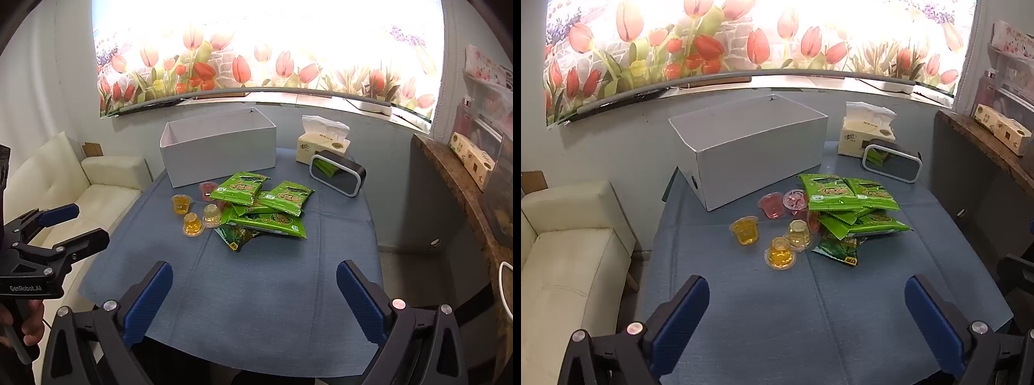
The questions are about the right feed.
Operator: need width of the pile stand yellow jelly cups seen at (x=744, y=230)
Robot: Close to 4.1 centimeters.
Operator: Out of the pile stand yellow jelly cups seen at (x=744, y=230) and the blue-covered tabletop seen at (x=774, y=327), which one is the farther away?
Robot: The more distant is the pile stand yellow jelly cups.
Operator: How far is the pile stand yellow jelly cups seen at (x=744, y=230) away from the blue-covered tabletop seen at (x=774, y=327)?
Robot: About 15.3 centimeters, straight-line.
